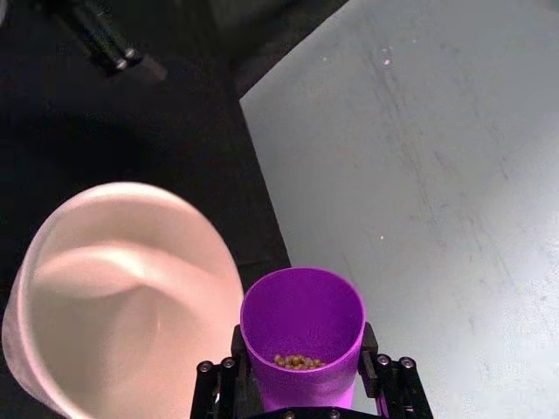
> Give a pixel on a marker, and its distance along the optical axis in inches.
I can't tell, because I don't see any marker.
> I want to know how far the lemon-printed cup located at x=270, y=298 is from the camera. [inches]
I'd need a view that shows the lemon-printed cup, and this one doesn't.
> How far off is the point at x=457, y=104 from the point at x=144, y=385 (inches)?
about 25.4 in
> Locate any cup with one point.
x=303, y=315
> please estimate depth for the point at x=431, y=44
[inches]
about 25.3 in
